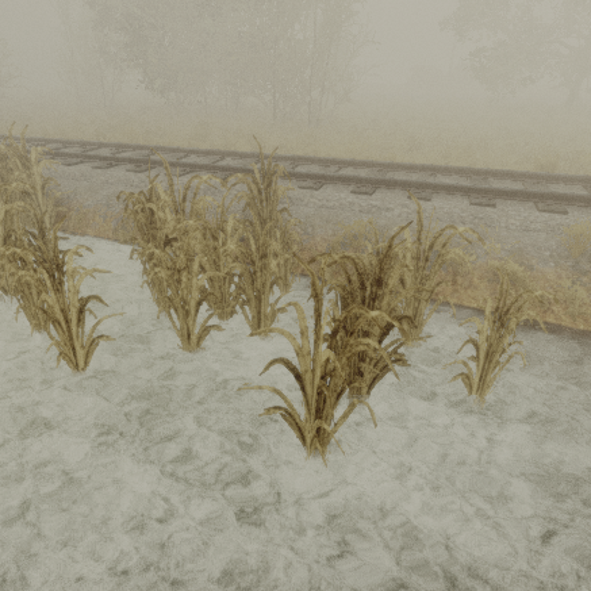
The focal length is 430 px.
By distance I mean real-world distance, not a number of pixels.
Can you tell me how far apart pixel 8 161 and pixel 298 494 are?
24.6 feet

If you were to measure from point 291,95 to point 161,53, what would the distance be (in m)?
8.33

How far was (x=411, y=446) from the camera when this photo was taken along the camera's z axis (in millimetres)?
3942

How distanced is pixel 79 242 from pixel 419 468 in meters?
6.80

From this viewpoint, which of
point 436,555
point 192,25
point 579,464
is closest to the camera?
point 436,555

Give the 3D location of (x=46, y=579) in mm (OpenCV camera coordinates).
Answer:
(-1647, 1863, 2747)

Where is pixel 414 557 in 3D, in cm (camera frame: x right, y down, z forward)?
(79, 177, 309)

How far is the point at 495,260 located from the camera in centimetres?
624

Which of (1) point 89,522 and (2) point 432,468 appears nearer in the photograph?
(1) point 89,522

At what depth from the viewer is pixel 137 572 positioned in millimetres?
2838

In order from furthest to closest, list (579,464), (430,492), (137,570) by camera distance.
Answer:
(579,464), (430,492), (137,570)

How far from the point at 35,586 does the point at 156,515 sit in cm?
84

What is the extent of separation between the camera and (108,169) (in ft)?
30.6

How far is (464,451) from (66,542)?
10.6 ft

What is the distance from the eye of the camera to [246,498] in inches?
134

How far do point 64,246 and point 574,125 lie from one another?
19.2 m

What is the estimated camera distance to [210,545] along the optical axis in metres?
3.03

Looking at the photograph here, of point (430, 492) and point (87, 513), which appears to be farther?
point (430, 492)

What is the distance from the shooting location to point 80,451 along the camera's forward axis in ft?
12.0

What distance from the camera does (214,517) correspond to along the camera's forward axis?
10.6ft

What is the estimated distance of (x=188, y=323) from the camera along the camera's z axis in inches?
172

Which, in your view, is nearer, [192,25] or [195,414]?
[195,414]

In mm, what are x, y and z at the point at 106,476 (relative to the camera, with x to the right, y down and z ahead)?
(-1573, 1485, 3465)
